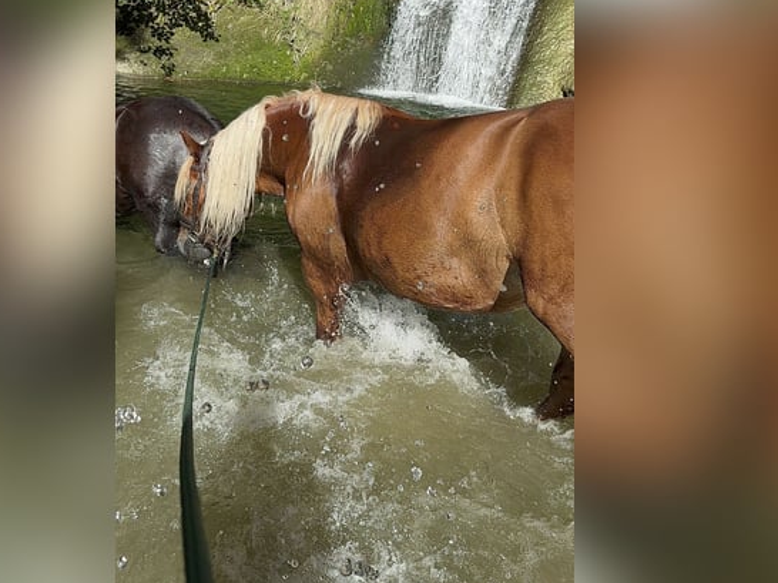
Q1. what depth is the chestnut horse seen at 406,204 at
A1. It's roughly 296.2 cm from the lens.

